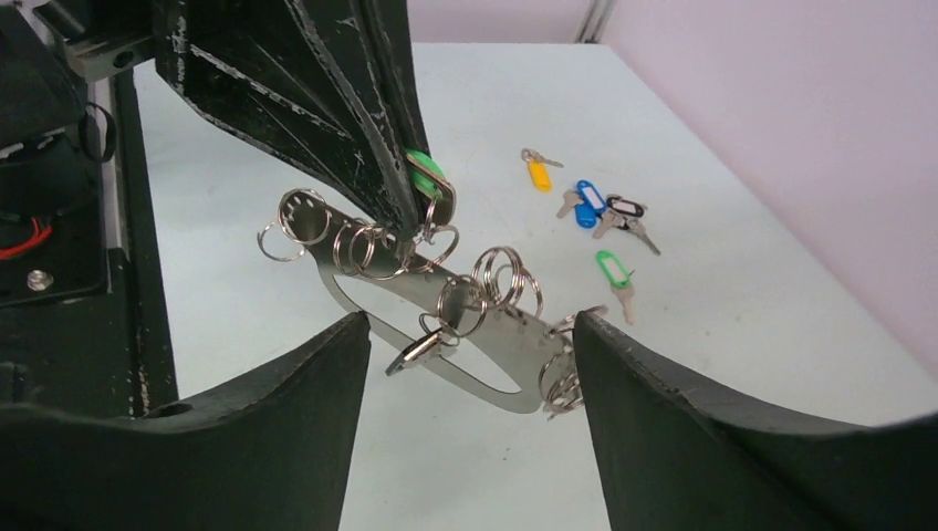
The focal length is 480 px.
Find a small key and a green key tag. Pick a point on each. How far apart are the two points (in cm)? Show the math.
Small key: at (571, 196), depth ≈ 54.5 cm
Green key tag: at (619, 277), depth ≈ 48.6 cm
Difference in the image plane ≈ 9.9 cm
Depth difference = 54.5 - 48.6 = 5.9 cm
Distance = sqrt(difference in the image plane^2 + depth difference^2) = sqrt(9.9^2 + 5.9^2) = 11.5 cm
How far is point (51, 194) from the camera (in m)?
0.345
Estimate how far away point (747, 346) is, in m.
0.476
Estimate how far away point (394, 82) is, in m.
0.128
